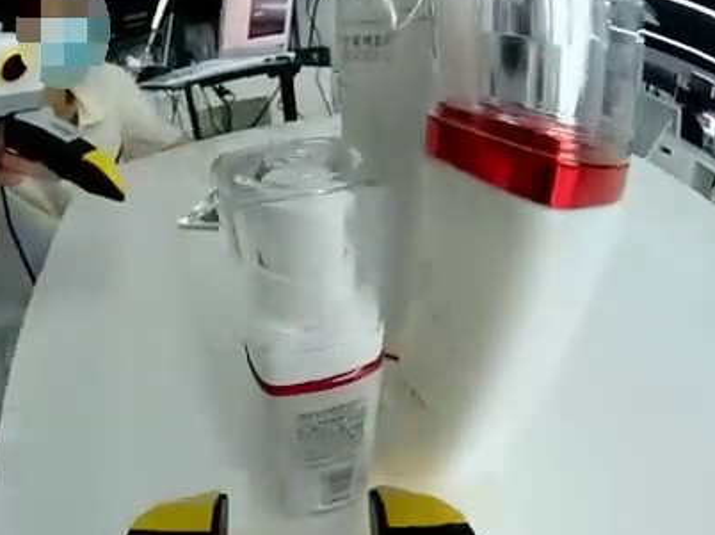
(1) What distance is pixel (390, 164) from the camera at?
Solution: 109mm.
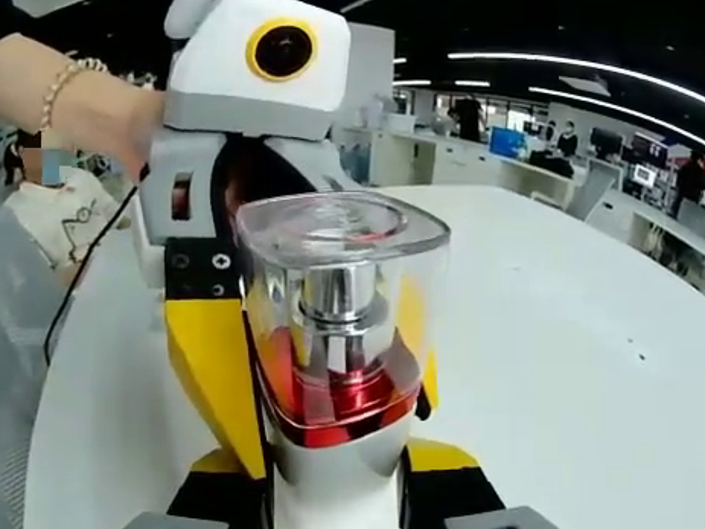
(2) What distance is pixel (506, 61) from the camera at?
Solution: 4453mm.
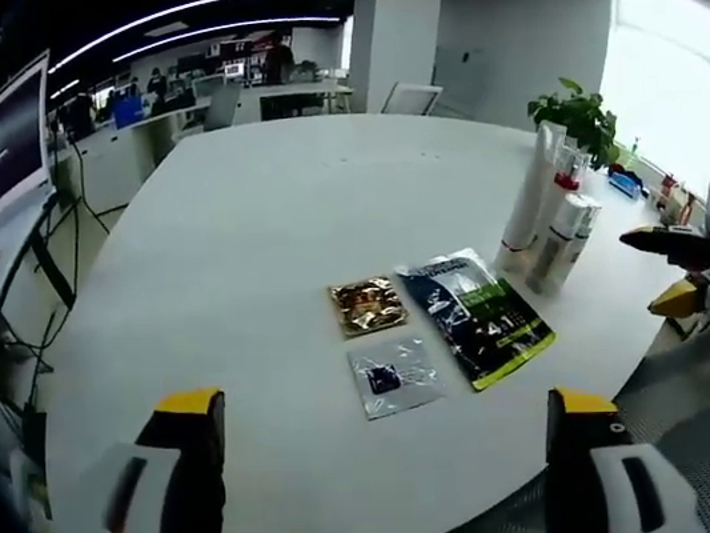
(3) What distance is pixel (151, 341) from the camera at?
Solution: 223mm.
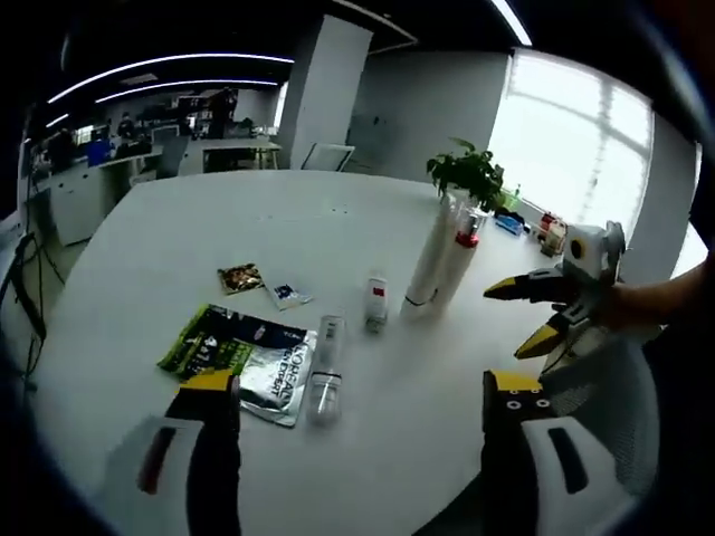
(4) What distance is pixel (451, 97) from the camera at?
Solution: 2159mm.
